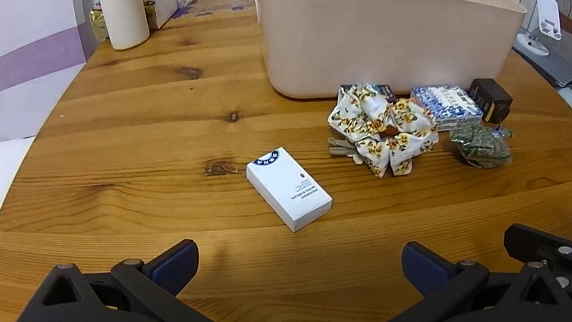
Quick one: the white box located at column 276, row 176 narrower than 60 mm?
Yes

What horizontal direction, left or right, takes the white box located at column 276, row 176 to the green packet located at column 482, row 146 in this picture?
Right

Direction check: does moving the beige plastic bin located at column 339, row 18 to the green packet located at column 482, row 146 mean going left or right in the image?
Right

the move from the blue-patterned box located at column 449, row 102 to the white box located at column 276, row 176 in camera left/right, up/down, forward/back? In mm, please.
Left 159 mm; down 68 mm; back 56 mm

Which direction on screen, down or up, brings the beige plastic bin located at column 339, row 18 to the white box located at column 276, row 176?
Down

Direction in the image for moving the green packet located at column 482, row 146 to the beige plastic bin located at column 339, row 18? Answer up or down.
Up

